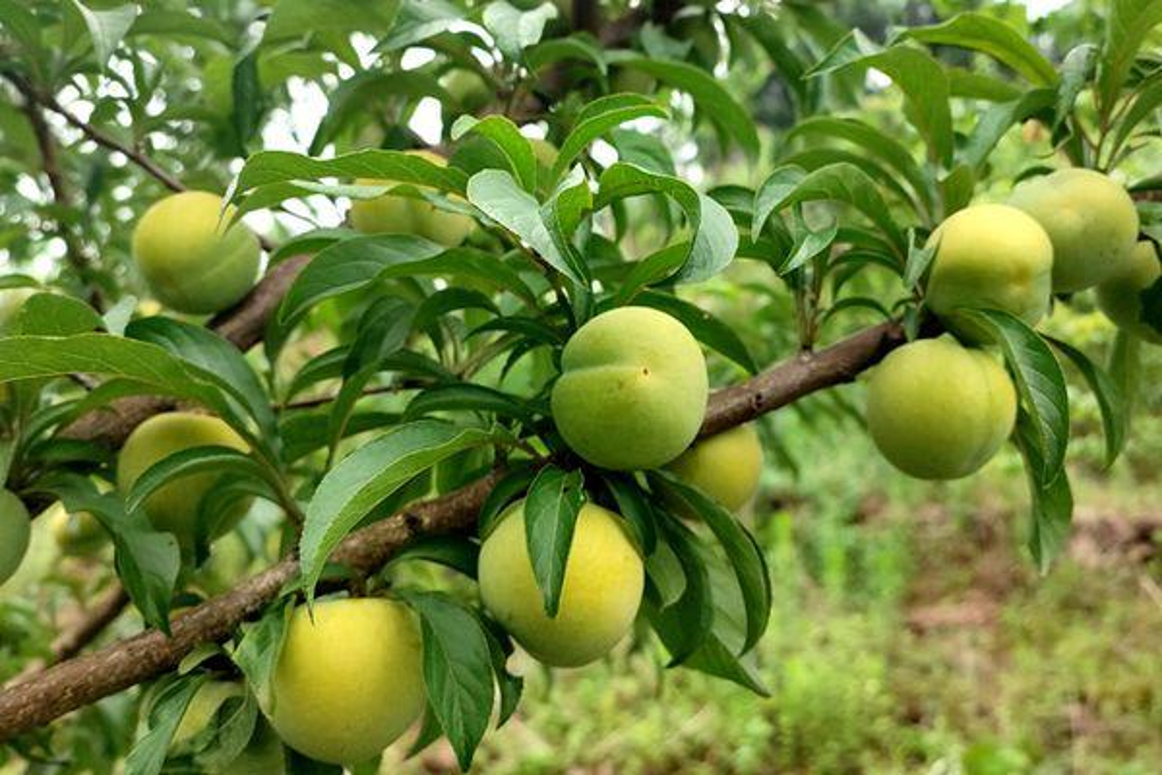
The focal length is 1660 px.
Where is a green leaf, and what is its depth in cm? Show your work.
Location: (347, 169)
Opposite edges: (243, 169), (467, 177)
Size in the image = sqrt((467 - 243)^2 + (177 - 169)^2) = 224 px
Physical size: about 6.2 cm
Distance from the camera = focal length * physical size / size in the image = 1660 * 6.2 / 224 = 45.9 cm
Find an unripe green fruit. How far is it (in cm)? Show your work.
Location: (347, 679)
Opposite edges: (306, 754), (390, 601)
Size in the image = sqrt((390 - 306)^2 + (754 - 601)^2) = 175 px
Physical size: about 5.1 cm
Distance from the camera = focal length * physical size / size in the image = 1660 * 5.1 / 175 = 48.4 cm
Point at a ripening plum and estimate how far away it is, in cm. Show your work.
Location: (581, 589)
Opposite edges: (479, 576), (640, 597)
Size in the image = sqrt((640 - 479)^2 + (597 - 576)^2) = 162 px
Physical size: about 4.7 cm
Distance from the camera = focal length * physical size / size in the image = 1660 * 4.7 / 162 = 48.2 cm
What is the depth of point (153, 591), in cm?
50.6
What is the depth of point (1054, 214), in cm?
55.3
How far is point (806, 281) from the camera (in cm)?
56.1
